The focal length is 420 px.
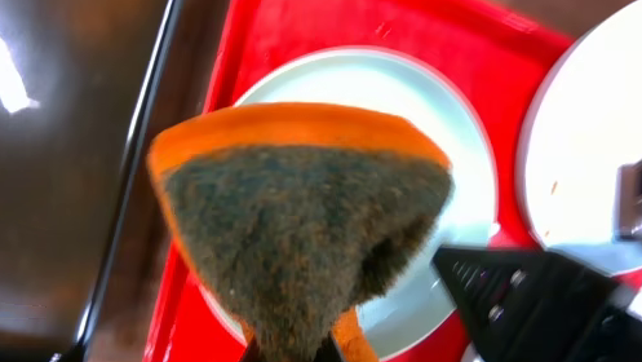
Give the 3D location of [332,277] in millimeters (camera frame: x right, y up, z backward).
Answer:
(2, -17, -75)

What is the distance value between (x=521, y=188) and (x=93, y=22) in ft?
0.905

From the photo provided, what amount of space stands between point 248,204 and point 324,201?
0.53 inches

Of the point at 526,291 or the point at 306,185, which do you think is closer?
the point at 306,185

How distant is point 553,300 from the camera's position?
0.625 feet

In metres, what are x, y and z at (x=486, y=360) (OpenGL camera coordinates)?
(0.080, -0.087, -0.203)

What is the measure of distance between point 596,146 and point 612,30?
0.257 ft

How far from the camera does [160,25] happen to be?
8.45 inches

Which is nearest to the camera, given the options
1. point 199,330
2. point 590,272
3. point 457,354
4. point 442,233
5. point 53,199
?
point 590,272

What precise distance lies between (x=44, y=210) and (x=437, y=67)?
0.239 m

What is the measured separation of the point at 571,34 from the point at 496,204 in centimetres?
12.6

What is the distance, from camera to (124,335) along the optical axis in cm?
23.0

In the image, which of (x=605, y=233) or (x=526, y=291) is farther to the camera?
(x=605, y=233)

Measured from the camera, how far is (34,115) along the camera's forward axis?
0.663 feet

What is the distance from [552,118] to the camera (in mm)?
287

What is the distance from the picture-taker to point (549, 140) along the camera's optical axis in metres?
0.292

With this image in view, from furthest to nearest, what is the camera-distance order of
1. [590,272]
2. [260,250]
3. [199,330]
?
[199,330]
[590,272]
[260,250]

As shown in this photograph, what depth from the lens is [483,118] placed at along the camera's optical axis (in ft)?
0.924

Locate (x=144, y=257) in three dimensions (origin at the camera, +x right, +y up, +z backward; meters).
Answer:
(-0.100, -0.043, -0.228)

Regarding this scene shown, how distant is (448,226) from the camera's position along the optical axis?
27.6 cm

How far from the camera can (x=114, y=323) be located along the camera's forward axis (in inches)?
8.94

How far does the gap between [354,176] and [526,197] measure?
25.2 centimetres

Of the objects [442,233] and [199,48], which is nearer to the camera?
[199,48]
